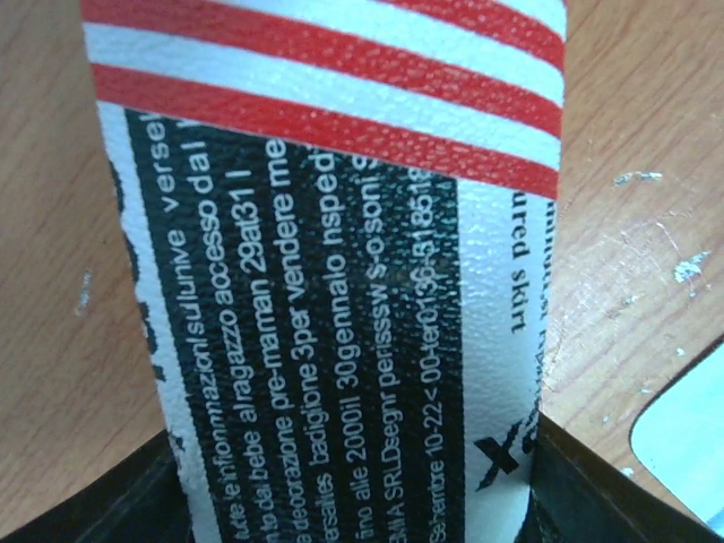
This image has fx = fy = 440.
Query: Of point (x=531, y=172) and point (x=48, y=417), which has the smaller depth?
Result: Point (x=531, y=172).
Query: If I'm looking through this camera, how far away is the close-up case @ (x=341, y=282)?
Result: 5.3 cm.
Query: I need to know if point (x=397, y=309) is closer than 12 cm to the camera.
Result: Yes.
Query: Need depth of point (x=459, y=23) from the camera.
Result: 4.8 cm.
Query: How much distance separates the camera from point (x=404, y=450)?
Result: 6.2 cm.
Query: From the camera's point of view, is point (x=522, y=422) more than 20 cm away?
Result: No.
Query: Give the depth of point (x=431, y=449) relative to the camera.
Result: 6.3 cm.
